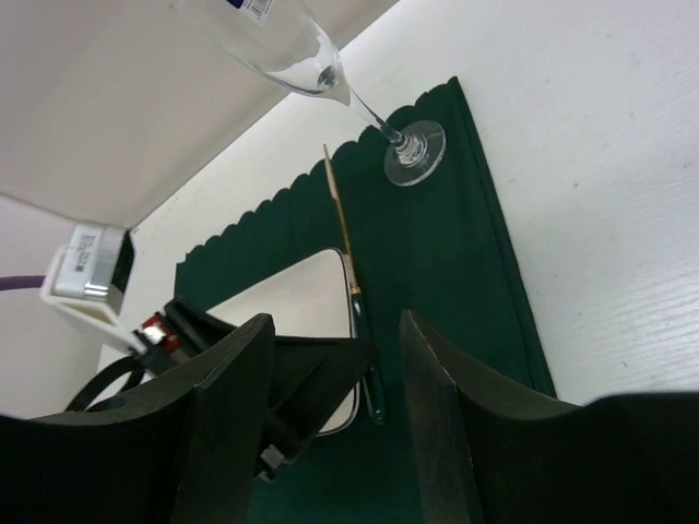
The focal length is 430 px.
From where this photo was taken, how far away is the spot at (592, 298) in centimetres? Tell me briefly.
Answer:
Somewhere near 25.8 cm.
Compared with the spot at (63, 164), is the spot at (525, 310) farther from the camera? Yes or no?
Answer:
no
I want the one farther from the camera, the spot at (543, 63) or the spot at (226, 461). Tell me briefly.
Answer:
Looks like the spot at (543, 63).
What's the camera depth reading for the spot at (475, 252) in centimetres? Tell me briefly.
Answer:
Close to 31.5 cm.
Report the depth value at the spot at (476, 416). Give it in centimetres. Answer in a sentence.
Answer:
Its depth is about 6.1 cm.
